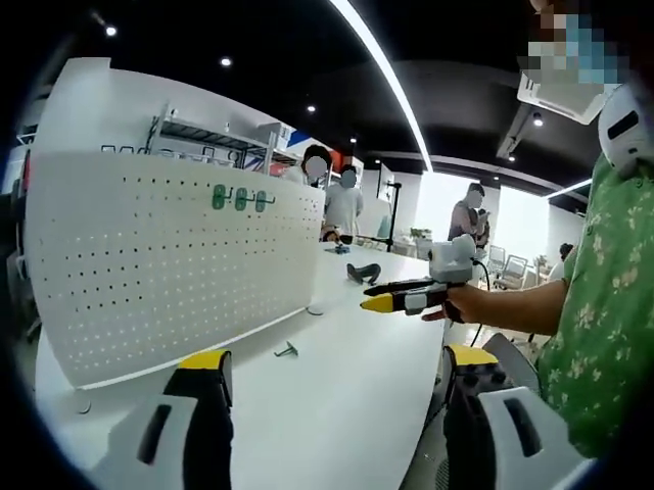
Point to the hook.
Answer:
(286, 351)

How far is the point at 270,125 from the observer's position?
261.6 centimetres

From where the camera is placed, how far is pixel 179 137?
6.028ft

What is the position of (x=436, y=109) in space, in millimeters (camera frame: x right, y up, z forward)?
(1660, 2278, 2658)

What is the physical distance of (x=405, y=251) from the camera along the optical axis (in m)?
3.168

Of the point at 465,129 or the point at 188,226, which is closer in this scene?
the point at 188,226

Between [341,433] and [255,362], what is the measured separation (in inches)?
8.85

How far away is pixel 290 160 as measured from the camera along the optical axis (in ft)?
10.218

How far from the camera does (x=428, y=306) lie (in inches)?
11.92

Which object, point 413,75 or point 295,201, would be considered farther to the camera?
point 413,75

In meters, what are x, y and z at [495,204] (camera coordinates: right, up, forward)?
(4.292, 1.223, 4.502)

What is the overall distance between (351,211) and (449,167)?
13.104 feet

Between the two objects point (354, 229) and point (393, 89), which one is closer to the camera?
point (393, 89)

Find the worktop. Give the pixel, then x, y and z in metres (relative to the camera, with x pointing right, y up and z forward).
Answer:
(347, 387), at (0.026, -0.261, 0.353)

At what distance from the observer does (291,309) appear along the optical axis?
0.613 metres

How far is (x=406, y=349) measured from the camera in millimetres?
502

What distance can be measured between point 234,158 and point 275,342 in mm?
3003

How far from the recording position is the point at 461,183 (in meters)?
4.991

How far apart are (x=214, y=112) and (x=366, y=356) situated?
319.6cm
